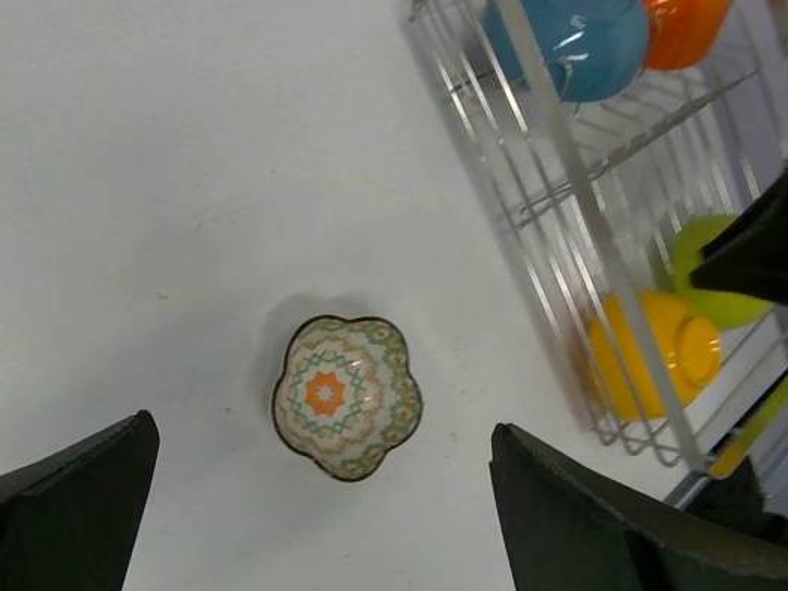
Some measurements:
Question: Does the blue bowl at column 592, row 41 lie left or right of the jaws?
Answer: Right.

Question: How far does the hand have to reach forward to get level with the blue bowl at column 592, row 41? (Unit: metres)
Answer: 0.316 metres.

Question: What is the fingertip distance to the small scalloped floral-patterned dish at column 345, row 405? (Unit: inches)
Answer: 9.0 inches.

